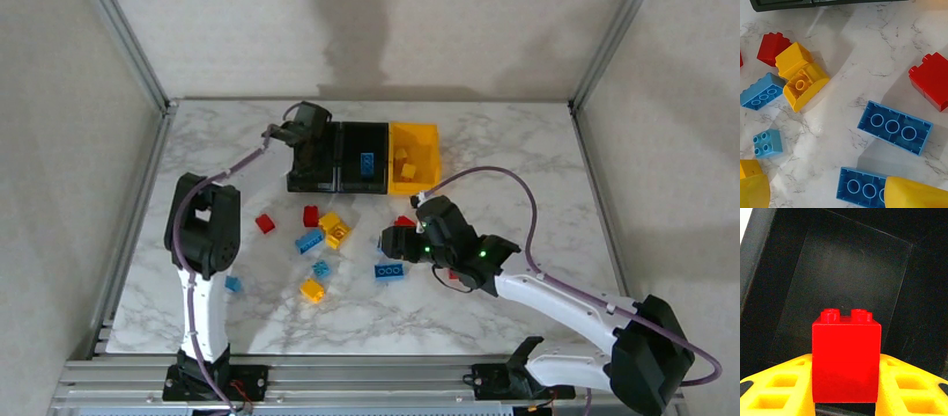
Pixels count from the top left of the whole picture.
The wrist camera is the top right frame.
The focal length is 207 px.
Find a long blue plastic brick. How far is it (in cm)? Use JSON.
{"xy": [865, 189], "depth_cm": 19.6}
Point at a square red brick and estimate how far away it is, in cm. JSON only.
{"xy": [939, 80], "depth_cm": 17.7}
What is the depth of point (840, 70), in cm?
26.3
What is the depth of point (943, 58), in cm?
17.9
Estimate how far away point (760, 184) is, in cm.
8.2
